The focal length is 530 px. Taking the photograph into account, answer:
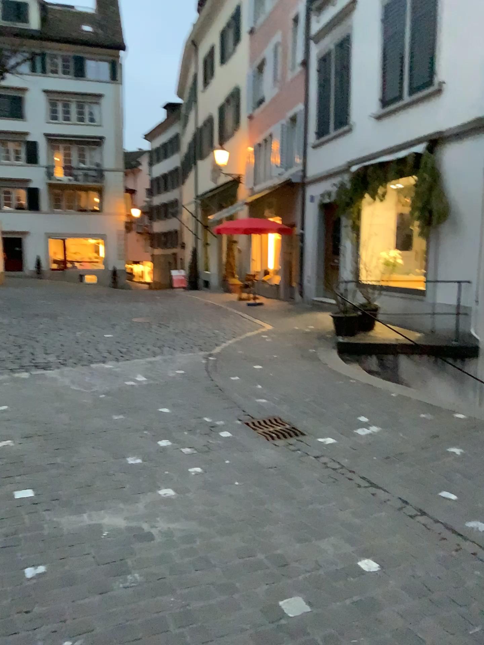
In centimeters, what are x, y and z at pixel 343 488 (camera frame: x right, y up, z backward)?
(62, -105, -323)

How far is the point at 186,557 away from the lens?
2.43 metres

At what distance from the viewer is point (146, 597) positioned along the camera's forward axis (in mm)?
2141

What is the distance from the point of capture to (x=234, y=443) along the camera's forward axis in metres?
3.99

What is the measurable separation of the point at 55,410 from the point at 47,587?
249 centimetres

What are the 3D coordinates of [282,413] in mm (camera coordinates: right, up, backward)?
(364, -861, -4695)

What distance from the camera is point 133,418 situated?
4480 mm

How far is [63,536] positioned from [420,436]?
268cm

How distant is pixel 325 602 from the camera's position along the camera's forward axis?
214 cm

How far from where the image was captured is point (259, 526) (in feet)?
8.98

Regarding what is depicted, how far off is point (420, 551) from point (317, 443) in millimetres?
1497

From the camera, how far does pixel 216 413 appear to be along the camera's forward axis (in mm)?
4688

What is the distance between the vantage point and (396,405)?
4766mm

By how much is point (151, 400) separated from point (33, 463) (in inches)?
62.7

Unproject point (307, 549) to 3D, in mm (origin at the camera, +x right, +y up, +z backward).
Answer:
(315, -1107, -2525)

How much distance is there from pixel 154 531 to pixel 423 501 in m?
1.54

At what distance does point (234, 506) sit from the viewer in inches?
116
